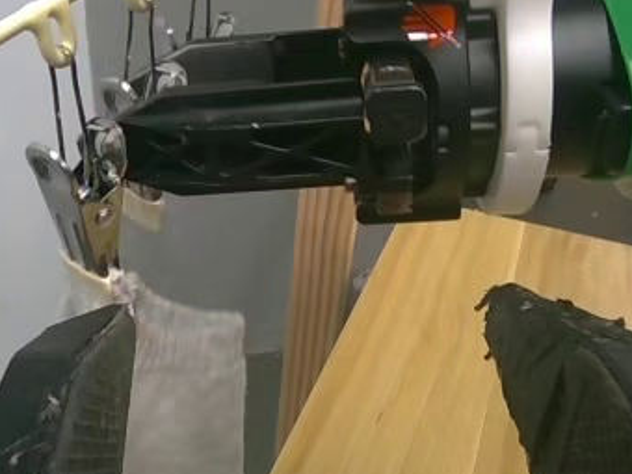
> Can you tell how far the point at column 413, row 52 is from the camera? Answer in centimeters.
Depth: 15.8cm.
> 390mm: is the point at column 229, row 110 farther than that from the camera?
nope
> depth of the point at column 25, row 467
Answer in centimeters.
Approximately 6.1cm.
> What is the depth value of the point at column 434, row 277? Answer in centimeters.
Estimated at 52.9cm.
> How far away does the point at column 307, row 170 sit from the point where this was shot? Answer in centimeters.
That's 16.2cm.
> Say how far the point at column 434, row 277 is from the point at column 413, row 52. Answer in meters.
Somewhere around 0.383m.
